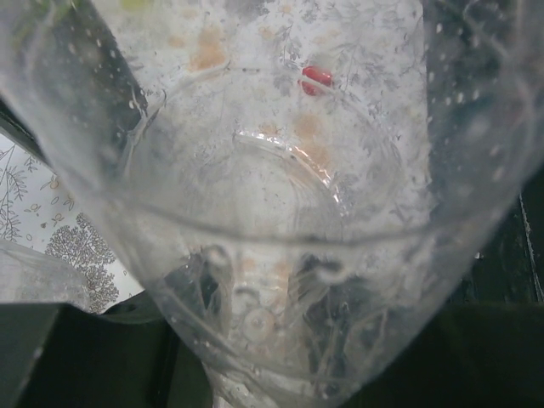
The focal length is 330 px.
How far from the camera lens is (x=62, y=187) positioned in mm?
314

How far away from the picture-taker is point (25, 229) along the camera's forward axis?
0.979ft

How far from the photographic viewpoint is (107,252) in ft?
0.93

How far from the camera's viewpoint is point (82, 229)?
295mm

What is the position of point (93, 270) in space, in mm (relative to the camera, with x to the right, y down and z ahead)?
(-145, 53, 278)

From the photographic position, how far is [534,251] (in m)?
0.26

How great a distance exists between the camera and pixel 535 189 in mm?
280

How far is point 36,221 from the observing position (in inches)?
11.85

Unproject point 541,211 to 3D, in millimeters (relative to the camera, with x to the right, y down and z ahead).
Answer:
(228, 3, 272)

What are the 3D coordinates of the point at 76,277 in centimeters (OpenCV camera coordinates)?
(-15.7, 5.9, 27.6)

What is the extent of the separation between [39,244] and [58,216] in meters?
0.03

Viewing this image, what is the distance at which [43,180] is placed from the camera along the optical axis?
0.32 m

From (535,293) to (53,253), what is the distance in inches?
15.34

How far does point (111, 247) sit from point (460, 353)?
0.29m

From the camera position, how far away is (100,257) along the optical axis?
0.28 m

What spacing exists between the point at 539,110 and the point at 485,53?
0.07 metres
